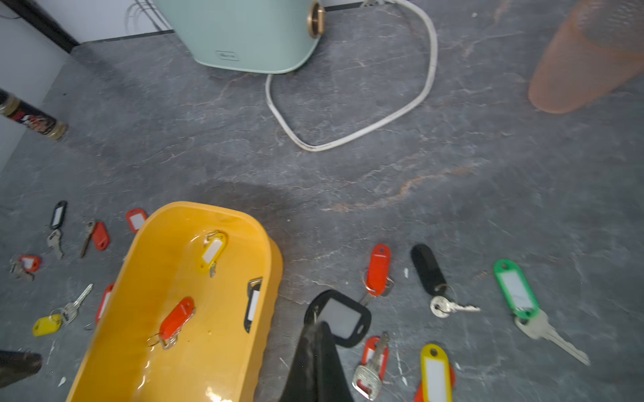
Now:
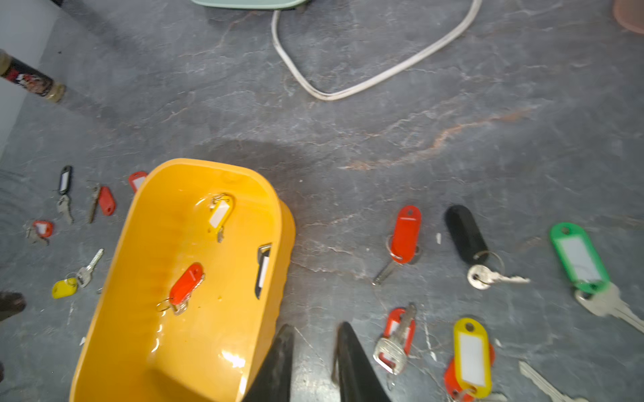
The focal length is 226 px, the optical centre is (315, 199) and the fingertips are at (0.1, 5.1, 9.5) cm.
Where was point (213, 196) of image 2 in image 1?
[207, 233]
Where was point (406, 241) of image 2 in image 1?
[379, 275]
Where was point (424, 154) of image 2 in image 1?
[392, 200]
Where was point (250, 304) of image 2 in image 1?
[239, 336]
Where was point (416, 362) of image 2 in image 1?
[390, 387]
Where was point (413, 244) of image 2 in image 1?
[384, 278]
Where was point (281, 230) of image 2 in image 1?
[271, 267]
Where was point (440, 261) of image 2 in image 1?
[408, 293]
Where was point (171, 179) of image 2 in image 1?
[170, 219]
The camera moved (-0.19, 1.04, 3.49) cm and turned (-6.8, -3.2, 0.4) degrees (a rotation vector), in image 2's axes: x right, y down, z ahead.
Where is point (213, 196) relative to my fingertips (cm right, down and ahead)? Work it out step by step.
In image 1: (207, 233)
Lens distortion: small
Corrected for the turn = (207, 233) rotated by (6.8, 3.2, -0.4) degrees = (223, 206)
Disparity in x = 223 - 213 = 10 px
Pixels from centre = 223 - 315 = -92 px
Depth = (focal length × move right - pixels from centre × move ahead) / disparity = (226 × (-0.19) - (-92) × 3.49) / 10 = (-42.94 - (-321.08)) / 10 = 278.14 / 10 = 27.8 cm
Right of the camera = (x - centre x) × depth / focal length = (213 - 315) × 27.8 / 226 = -12.5 cm
Down from the camera = (y - centre y) × depth / focal length = (196 - 199) × 27.8 / 226 = -0.4 cm
From the fingertips = (right, down, depth) - fingertips = (-12.5, -0.4, 27.8) - (0.1, 5.1, 9.5) = (-12.6, -5.5, 18.3) cm
Between the fingers? no
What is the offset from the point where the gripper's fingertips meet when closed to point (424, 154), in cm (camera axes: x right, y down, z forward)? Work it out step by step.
In image 1: (392, 200)
Lens distortion: small, but non-square pixels can throw off triangulation
Depth ≈ 21.9 cm
Right of the camera ≈ 10.6 cm
Down from the camera ≈ -4.1 cm
From the fingertips = (right, down, depth) - fingertips = (10.6, -4.1, 21.9) - (0.1, 5.1, 9.5) = (10.5, -9.2, 12.4) cm
Between the fingers? no
